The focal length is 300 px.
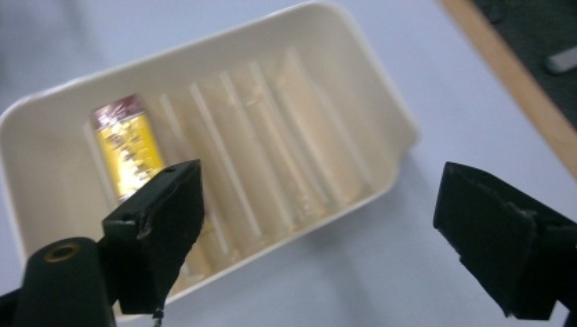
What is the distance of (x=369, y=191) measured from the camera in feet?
0.767

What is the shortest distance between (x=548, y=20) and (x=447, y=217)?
60.88 inches

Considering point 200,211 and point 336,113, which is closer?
point 200,211

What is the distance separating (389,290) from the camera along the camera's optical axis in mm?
245

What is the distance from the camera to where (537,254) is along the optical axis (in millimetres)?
61

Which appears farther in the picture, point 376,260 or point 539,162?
point 539,162

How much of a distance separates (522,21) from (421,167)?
1268 mm

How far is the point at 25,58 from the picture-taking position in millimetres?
288

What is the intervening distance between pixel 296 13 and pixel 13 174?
20.0 centimetres

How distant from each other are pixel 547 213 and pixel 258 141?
221mm

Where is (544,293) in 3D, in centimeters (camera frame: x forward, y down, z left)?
(6.5, 2.8, -5.6)

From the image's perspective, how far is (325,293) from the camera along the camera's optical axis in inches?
9.52

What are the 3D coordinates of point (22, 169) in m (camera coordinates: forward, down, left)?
(0.177, 0.003, 0.158)

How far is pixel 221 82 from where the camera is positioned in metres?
0.236

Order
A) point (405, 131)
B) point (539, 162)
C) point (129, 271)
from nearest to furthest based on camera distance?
1. point (129, 271)
2. point (405, 131)
3. point (539, 162)

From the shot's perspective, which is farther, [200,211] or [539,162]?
[539,162]

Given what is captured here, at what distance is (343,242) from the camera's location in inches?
10.02

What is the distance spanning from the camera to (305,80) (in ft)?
0.781

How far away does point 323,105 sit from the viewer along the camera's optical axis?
25.3cm

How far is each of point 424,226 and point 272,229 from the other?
133mm

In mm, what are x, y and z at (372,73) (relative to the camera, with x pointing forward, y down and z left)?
(203, -61, -57)

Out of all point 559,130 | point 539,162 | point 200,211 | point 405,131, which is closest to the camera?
point 200,211

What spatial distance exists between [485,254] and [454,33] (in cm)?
33.0
